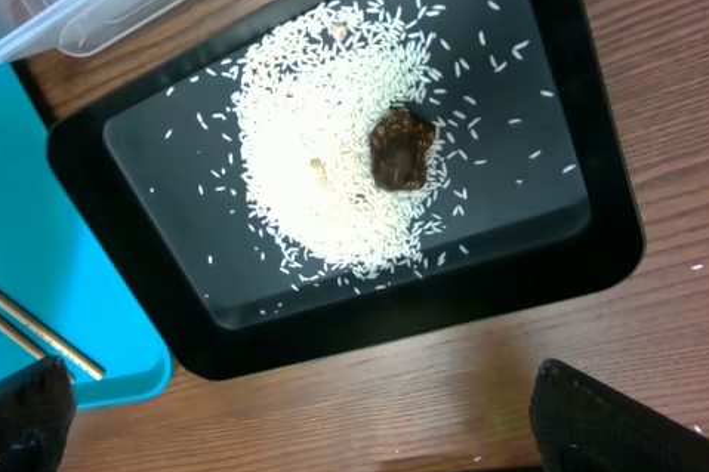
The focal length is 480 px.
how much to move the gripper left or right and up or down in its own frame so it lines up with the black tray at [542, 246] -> right by 5.3 inches and down by 2.4 inches
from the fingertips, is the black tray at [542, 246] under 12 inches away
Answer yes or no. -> yes
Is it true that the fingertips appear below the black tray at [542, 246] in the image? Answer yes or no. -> yes
